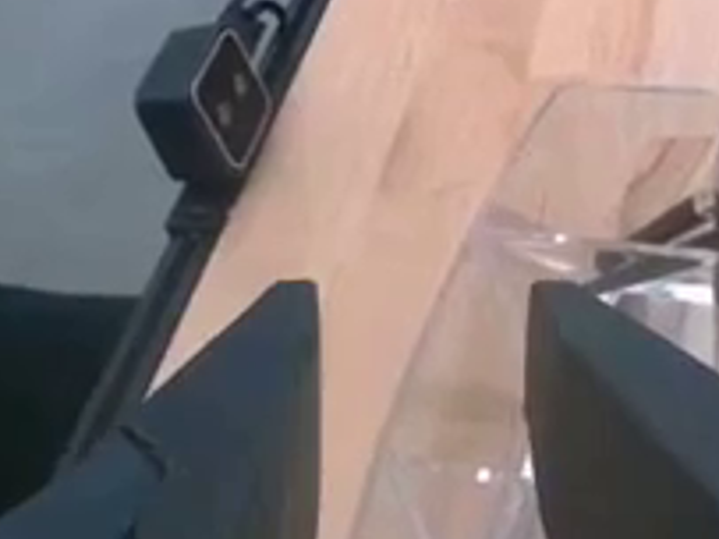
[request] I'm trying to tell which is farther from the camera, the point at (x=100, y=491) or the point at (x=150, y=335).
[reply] point at (x=150, y=335)
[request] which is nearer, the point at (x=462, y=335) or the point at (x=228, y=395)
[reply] point at (x=228, y=395)
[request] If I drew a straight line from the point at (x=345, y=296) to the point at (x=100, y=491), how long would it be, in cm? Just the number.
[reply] 33.8
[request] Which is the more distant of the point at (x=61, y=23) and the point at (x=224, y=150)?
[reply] point at (x=61, y=23)
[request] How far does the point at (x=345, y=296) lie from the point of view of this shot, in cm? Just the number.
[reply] 40.5
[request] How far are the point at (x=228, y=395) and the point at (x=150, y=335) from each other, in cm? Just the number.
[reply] 34.4
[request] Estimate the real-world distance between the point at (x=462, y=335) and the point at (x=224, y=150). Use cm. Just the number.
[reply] 12.2
